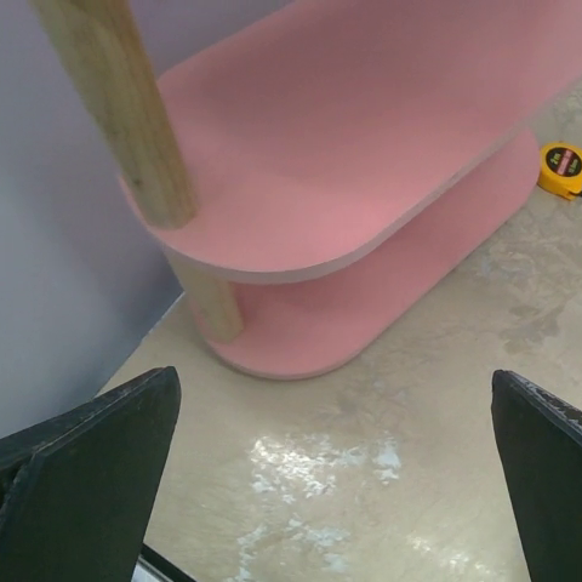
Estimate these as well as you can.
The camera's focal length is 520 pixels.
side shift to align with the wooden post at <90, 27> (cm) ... left: 8
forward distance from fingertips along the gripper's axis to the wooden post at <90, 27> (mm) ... 100
